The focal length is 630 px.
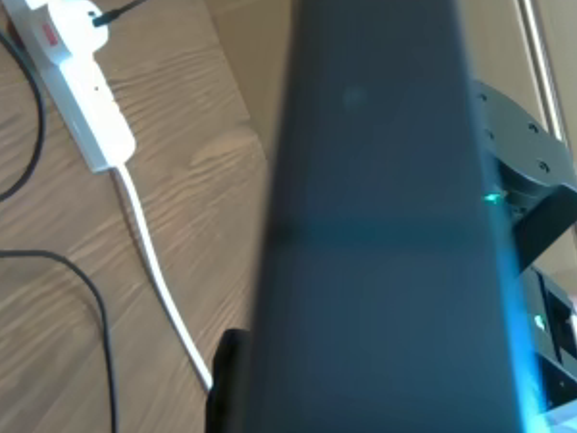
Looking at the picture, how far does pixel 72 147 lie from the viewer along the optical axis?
58.7cm

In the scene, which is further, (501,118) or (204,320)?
(204,320)

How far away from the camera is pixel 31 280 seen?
0.497m

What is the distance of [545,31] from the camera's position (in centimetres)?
87.0

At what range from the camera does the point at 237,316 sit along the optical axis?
0.797 meters

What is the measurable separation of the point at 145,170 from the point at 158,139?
59mm

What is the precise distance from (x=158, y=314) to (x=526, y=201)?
0.471m

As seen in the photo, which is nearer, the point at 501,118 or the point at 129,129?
the point at 501,118

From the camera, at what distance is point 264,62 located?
39.06 inches

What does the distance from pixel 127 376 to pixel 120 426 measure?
46 millimetres

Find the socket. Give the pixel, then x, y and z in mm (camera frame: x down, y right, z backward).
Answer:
(62, 62), at (-135, -198, -565)

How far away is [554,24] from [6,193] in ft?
2.424

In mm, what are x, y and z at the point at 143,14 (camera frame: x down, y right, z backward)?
(-245, -176, -780)

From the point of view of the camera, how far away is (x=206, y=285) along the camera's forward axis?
2.444 feet

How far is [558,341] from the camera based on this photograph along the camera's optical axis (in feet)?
0.959

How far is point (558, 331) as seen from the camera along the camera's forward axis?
0.299 m

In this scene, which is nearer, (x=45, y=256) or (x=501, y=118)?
(x=501, y=118)

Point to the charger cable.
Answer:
[114, 403]

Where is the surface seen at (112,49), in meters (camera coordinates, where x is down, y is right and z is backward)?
(-0.181, -0.190, -0.696)
